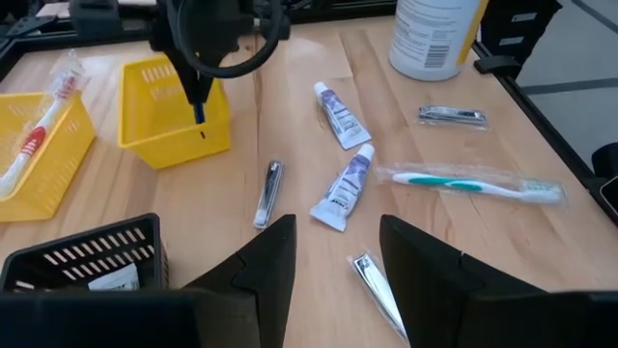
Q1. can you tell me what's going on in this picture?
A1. a robot's gripper is over a wooden table scattered with toothbrushes, small tubes and nail clippers, with yellow and black plastic baskets off to the left.

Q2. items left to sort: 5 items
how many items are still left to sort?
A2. there are 5 items left to sort.

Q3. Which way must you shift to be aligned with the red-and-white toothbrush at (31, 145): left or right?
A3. left

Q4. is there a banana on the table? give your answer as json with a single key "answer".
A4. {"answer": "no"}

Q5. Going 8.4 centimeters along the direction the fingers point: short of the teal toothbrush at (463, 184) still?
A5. yes

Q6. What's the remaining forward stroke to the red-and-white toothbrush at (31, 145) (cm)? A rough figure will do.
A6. around 22 centimeters

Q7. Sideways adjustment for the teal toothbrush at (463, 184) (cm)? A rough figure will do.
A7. right by 14 centimeters

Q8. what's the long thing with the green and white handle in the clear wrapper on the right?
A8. it's a toothbrush.

